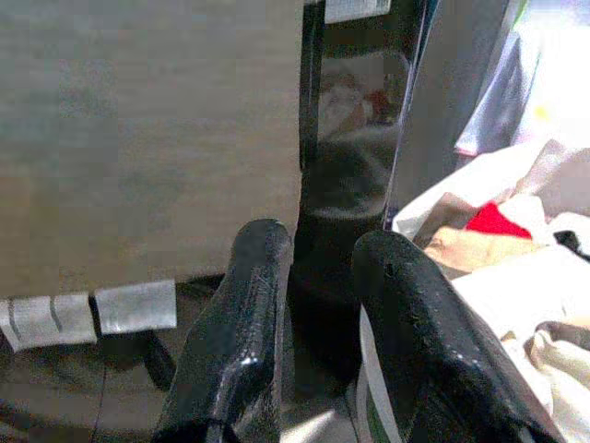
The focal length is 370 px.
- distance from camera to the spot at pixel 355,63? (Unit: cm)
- approximately 29.8 centimetres
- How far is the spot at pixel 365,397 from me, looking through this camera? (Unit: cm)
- approximately 43.5 centimetres
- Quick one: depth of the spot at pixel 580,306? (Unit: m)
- approximately 0.272 metres
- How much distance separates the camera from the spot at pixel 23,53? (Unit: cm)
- approximately 21.8 centimetres
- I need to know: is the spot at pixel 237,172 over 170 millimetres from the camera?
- yep
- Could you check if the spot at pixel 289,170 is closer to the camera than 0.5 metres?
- yep
